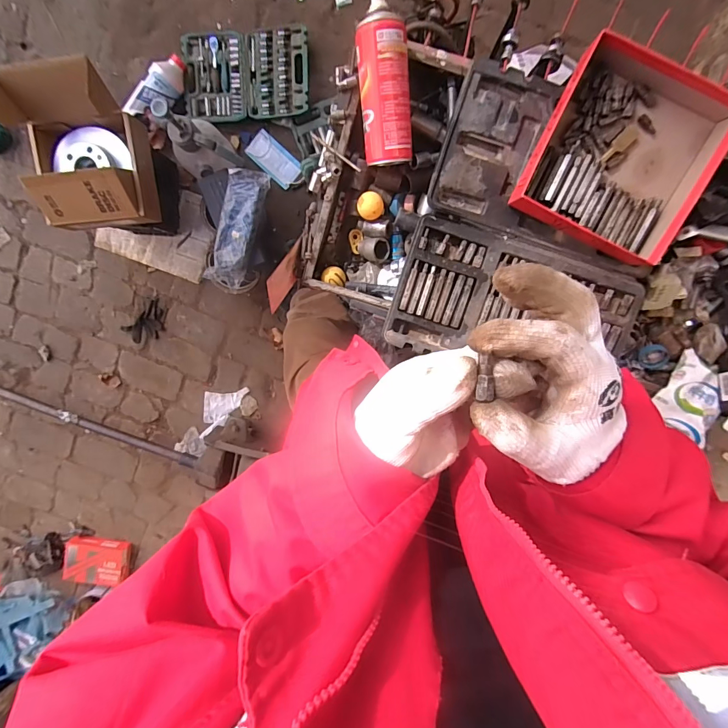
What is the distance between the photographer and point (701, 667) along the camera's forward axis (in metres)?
0.169

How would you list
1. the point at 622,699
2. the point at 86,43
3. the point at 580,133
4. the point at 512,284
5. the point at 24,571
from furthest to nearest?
the point at 24,571
the point at 86,43
the point at 580,133
the point at 512,284
the point at 622,699

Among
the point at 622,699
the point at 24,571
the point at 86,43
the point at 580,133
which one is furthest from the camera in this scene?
the point at 24,571

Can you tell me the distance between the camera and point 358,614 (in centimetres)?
18.2

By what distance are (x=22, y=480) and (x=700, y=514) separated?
1.846 m

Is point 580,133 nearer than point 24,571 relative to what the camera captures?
Yes

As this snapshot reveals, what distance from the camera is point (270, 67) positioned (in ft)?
3.732

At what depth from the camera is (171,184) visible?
121.5 cm

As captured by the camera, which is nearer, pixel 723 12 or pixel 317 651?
pixel 317 651

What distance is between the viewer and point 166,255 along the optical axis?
50.70 inches

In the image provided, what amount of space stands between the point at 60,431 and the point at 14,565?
0.493 metres

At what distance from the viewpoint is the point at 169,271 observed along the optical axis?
129.5 cm

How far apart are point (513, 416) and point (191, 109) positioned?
1.387 metres

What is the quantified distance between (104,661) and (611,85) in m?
0.746

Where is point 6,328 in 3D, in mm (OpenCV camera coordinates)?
(-1226, -123, 1327)

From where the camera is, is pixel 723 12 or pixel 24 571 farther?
pixel 24 571

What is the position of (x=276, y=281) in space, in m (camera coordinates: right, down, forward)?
(-0.124, -0.117, 0.553)

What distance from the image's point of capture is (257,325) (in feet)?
4.269

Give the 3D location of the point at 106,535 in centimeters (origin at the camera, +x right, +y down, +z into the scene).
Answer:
(-93.5, 62.2, 140.4)

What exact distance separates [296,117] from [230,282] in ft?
1.769

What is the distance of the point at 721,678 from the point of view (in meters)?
0.163

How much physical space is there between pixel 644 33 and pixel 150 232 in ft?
4.889

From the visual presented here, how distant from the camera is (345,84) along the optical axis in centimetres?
52.5
